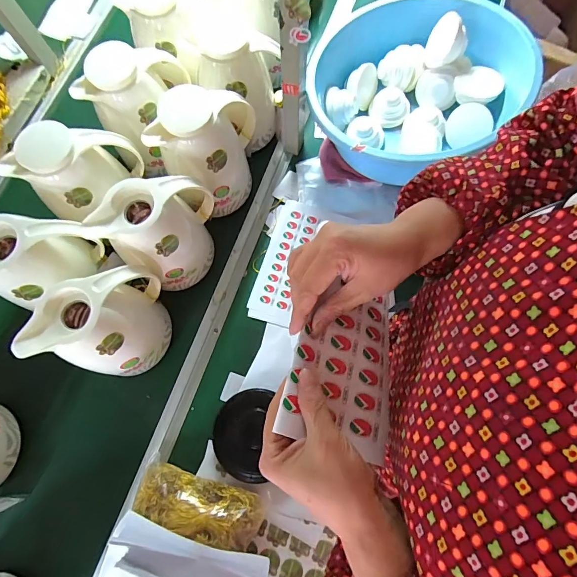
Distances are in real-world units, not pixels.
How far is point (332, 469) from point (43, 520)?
1.858 ft

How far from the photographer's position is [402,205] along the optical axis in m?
0.379

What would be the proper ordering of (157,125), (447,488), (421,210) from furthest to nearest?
1. (157,125)
2. (421,210)
3. (447,488)

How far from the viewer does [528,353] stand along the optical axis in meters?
0.219

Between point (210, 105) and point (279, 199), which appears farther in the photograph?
point (279, 199)

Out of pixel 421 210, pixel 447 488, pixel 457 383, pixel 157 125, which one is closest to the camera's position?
pixel 447 488

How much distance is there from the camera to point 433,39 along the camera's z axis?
655 mm

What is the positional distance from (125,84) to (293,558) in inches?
31.00

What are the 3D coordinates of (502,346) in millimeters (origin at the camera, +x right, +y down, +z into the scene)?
(141, 38, 235)

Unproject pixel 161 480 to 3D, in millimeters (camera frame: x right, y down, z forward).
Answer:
(-190, 288, 537)

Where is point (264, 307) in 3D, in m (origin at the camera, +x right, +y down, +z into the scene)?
(-0.044, 0.034, 0.659)

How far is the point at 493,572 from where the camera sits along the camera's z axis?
0.624ft

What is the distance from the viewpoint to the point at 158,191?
1.679ft

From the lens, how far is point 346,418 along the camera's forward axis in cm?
30.8

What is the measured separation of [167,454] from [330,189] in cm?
56.7

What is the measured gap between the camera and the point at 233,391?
2.031 feet

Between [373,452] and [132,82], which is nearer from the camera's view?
[373,452]

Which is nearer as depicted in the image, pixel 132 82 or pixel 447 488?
pixel 447 488

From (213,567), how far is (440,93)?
0.856 m

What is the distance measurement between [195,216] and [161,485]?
1.400 ft

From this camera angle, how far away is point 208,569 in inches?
17.68

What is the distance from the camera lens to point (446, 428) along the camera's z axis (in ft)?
0.789

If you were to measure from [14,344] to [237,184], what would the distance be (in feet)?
1.397
